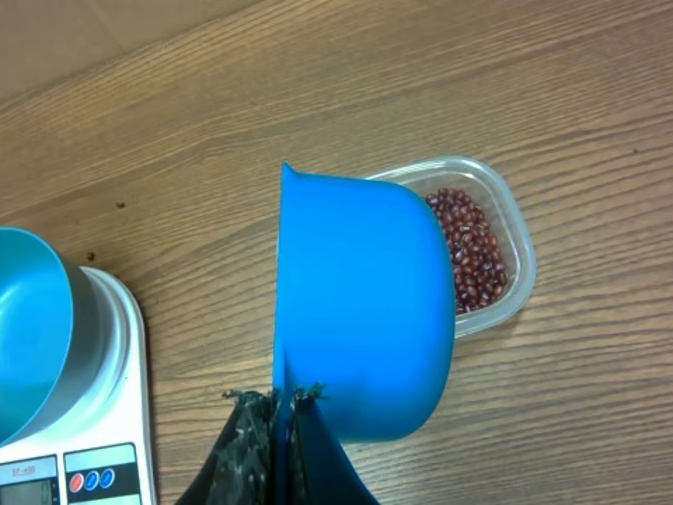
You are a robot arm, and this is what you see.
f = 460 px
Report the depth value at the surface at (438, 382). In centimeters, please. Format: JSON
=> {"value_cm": 10.7}
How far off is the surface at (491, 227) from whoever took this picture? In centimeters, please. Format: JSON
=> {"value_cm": 32.4}
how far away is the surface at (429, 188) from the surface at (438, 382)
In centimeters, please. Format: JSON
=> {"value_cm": 24.5}
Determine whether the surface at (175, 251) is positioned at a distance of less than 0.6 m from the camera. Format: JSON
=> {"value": true}
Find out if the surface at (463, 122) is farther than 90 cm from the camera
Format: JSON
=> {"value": false}
